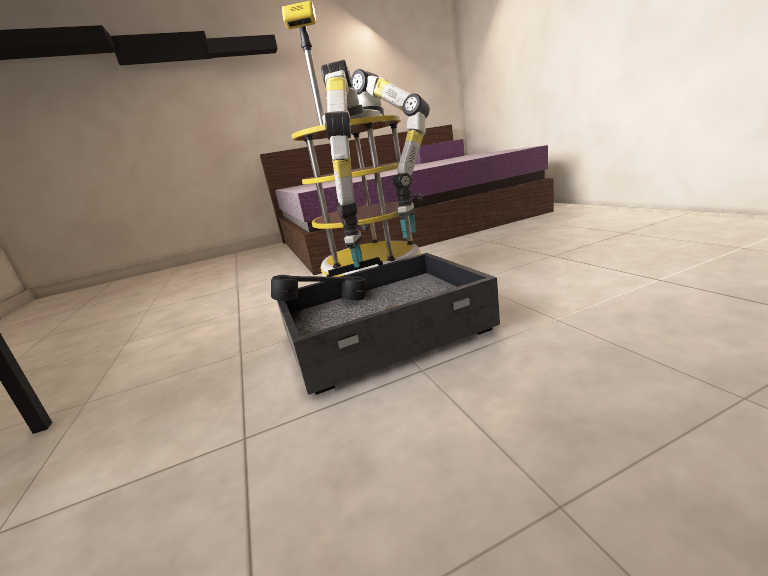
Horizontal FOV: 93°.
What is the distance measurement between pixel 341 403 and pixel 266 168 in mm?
3250

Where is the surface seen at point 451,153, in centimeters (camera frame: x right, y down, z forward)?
(75.1, -149.6, 403.4)

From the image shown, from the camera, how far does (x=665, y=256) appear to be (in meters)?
1.869

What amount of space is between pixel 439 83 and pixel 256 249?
2.946m

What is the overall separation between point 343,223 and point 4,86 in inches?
140.25

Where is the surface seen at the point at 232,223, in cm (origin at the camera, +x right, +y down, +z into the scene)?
(-164.5, -70.1, 394.0)

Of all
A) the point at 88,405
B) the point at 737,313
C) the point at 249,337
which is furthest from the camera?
the point at 249,337

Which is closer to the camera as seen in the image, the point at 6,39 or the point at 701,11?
the point at 701,11

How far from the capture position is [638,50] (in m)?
2.613

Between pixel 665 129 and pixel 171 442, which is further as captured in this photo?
pixel 665 129

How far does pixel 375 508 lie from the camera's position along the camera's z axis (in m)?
0.795

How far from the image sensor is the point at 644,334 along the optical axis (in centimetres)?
124.6

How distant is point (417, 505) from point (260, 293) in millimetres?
1927

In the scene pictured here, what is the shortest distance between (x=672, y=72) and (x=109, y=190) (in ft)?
15.485

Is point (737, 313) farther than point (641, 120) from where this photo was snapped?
No

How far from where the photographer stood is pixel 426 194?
2.825 m

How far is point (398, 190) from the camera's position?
179.1cm

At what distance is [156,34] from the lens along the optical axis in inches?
126.14

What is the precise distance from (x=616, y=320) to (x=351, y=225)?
113.7 centimetres

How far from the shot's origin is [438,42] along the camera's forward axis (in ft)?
13.982

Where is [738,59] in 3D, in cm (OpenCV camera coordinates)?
(209.5, -135.0, 214.3)

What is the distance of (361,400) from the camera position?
45.78 inches

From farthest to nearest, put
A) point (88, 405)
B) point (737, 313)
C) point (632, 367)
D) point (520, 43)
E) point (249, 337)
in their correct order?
point (520, 43)
point (249, 337)
point (88, 405)
point (737, 313)
point (632, 367)
